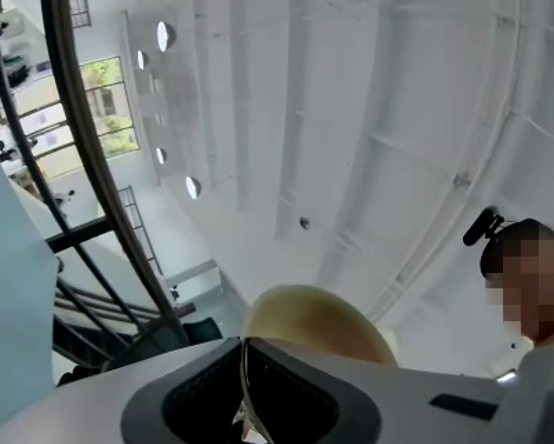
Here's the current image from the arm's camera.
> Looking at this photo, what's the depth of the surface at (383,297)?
approximately 2773 millimeters
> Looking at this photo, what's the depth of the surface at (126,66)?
approximately 4624 millimeters
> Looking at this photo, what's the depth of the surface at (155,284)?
approximately 928 millimeters
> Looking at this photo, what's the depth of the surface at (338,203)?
approximately 3343 millimeters
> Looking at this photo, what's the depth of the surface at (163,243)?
approximately 4741 millimeters
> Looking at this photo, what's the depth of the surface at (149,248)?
approximately 4524 millimeters
